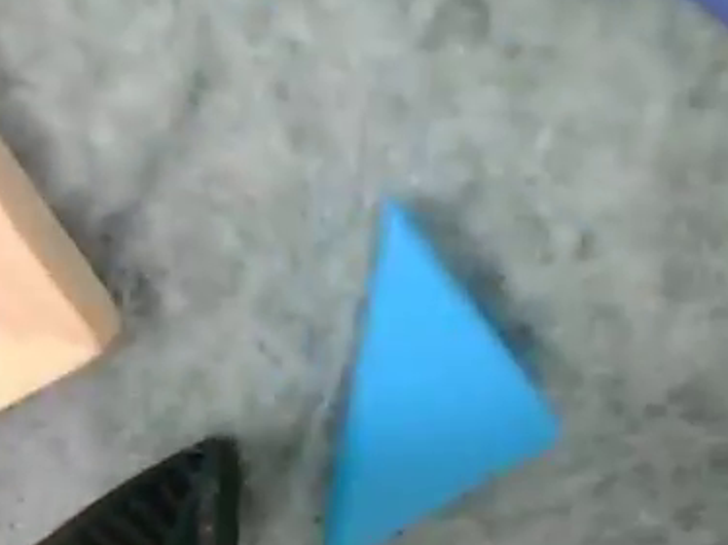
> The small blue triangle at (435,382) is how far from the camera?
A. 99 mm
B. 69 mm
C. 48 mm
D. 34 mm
A
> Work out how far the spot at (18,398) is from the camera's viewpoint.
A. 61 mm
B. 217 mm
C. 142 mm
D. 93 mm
D
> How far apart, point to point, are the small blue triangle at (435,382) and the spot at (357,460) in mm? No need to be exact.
13 mm
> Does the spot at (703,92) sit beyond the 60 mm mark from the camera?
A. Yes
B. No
A
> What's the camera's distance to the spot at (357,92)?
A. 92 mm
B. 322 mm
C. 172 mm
A
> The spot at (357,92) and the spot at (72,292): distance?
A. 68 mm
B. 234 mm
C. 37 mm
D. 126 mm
C
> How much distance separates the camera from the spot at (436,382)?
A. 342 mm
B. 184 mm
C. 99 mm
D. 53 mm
C
